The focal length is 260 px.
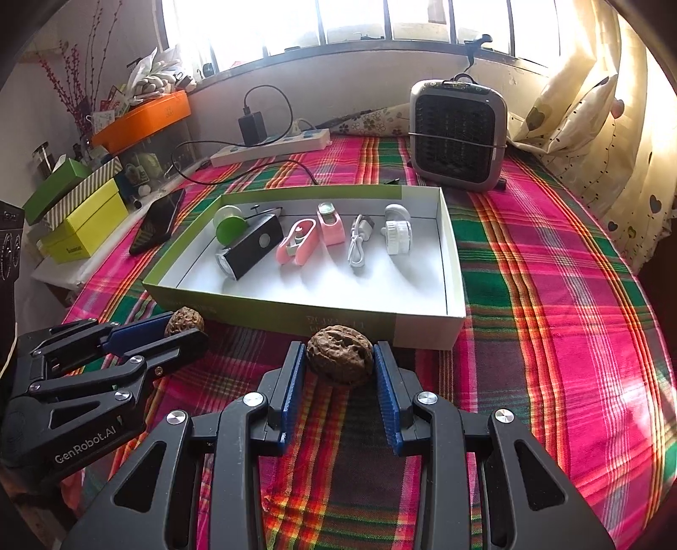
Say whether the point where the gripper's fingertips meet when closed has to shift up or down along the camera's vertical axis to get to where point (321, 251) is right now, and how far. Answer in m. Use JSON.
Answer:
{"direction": "up", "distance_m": 0.065}

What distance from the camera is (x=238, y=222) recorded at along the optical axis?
0.237 m

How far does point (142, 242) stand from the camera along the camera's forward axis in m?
0.290

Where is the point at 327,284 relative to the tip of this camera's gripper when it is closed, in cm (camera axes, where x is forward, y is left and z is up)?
(7.0, 0.8, 3.6)

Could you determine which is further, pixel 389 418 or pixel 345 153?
pixel 345 153

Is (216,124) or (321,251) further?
(216,124)

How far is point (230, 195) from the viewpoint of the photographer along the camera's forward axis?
26.8 cm

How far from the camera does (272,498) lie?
0.329 feet

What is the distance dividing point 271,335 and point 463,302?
12.5 centimetres

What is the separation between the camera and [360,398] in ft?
0.453

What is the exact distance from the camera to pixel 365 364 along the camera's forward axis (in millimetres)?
109

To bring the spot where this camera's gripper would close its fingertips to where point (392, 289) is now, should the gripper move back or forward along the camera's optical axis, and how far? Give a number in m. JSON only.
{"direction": "forward", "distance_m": 0.059}

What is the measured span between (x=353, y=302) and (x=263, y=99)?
1.867 feet

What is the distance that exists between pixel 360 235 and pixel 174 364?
17.0 centimetres

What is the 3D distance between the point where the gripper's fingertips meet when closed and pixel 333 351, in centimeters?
2.4

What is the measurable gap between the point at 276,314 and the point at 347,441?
8.4cm

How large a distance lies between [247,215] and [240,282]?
0.104m

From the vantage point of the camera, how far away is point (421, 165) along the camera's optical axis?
0.943 feet

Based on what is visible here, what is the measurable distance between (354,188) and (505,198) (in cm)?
19.9

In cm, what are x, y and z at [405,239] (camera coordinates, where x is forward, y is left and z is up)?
(19.2, -5.2, 3.4)

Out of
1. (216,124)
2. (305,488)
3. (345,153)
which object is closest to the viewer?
(305,488)

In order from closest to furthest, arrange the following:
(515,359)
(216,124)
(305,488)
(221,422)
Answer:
(221,422) < (305,488) < (515,359) < (216,124)

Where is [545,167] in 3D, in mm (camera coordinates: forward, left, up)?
(346, -405, 226)

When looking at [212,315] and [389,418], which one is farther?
[212,315]

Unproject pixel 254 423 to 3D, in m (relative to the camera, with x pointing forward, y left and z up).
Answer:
(0.071, 0.026, -0.044)

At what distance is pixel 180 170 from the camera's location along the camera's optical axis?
0.540 metres

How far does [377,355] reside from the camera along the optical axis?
0.351ft
